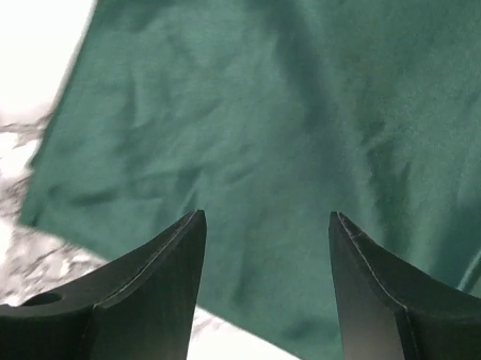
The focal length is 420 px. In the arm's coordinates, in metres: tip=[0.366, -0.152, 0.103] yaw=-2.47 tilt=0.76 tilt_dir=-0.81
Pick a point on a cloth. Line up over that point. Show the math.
Cloth: pixel (403, 68)
Where the gripper would land: (285, 185)
Error right in the picture ≈ 0.061 m
Error up in the picture ≈ 0.062 m
Picture right, in the arm's axes = (cos(yaw), sin(yaw)) = (cos(-2.47), sin(-2.47)) = (-0.783, -0.622)
Picture up, in the arm's axes = (-sin(yaw), cos(yaw)) = (0.622, -0.783)
Move = error right × picture right + error up × picture up = 0.061 × (-0.783, -0.622) + 0.062 × (0.622, -0.783) = (-0.009, -0.086) m
Goal = tip + move = (0.366, -0.152) + (-0.009, -0.086) = (0.357, -0.238) m
Length of the move = √((-0.009)² + (-0.086)²) = 0.086 m
Lined up before moving (within 0.02 m)? 0.086 ≥ 0.02, so no
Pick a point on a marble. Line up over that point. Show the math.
Marble: pixel (2, 67)
Where the gripper would land: (285, 185)
Error right in the picture ≈ -0.155 m
Error up in the picture ≈ 0.065 m
Picture right, in the arm's axes = (cos(yaw), sin(yaw)) = (cos(-2.47), sin(-2.47)) = (-0.783, -0.622)
Picture up, in the arm's axes = (-sin(yaw), cos(yaw)) = (0.622, -0.783)
Move = error right × picture right + error up × picture up = -0.155 × (-0.783, -0.622) + 0.065 × (0.622, -0.783) = (0.162, 0.046) m
Goal = tip + move = (0.366, -0.152) + (0.162, 0.046) = (0.528, -0.106) m
Length of the move = √(0.162² + 0.046²) = 0.168 m
Lined up before moving (within 0.02 m)? 0.168 ≥ 0.02, so no
